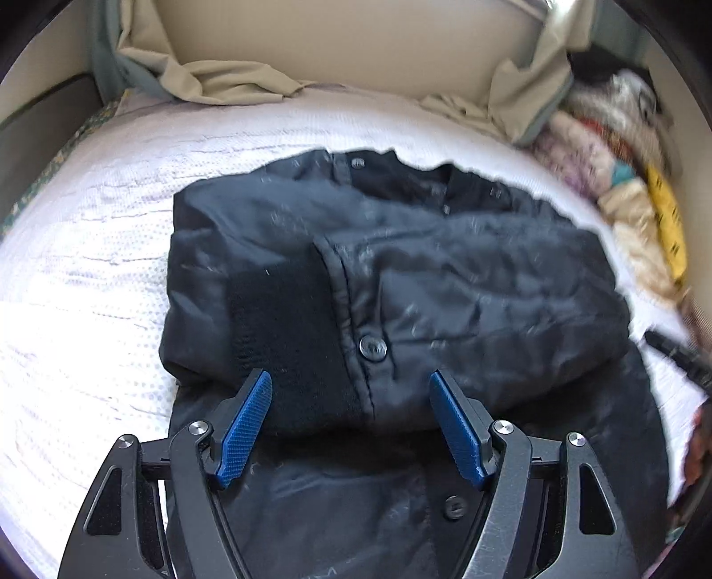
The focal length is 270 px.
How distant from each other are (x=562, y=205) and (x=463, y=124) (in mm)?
372

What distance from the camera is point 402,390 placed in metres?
0.127

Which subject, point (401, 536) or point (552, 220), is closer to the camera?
point (401, 536)

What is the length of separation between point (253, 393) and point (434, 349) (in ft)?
0.306

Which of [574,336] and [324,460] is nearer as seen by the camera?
[324,460]

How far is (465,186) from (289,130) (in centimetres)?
29.9

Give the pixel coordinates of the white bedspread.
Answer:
(89, 276)

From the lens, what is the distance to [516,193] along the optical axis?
0.310 metres

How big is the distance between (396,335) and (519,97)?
0.895 metres

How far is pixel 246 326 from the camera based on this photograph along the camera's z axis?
13.1 cm

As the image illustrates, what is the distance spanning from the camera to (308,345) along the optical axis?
5.22 inches

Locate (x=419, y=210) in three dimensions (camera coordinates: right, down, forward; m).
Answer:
(0.060, -0.078, 0.216)

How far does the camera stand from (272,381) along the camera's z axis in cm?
12.5

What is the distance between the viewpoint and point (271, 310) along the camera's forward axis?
0.136 metres

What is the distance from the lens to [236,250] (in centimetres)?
14.9

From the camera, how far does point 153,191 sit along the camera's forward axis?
0.274m

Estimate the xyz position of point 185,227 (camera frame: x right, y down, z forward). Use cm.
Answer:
(-11.8, -5.5, 17.0)

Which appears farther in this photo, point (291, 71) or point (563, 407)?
point (291, 71)
